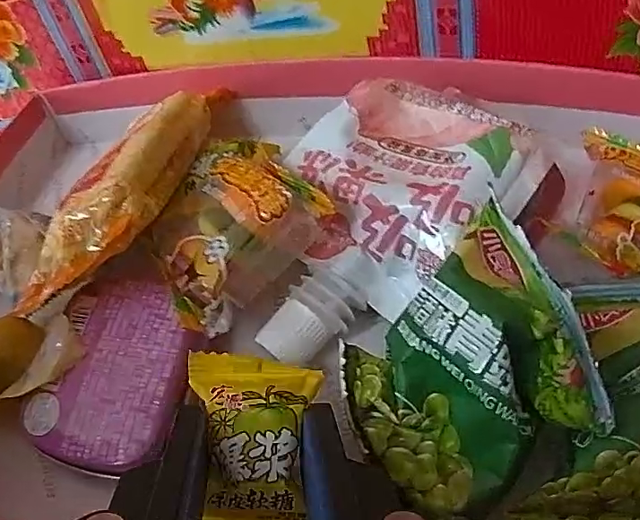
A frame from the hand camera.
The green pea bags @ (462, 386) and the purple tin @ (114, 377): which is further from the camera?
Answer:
The purple tin.
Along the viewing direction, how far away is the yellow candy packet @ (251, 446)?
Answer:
4.4in.
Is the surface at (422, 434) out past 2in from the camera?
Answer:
Yes.
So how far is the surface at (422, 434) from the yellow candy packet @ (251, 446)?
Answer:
1.4in.
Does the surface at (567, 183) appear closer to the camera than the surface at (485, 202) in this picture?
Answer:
No.
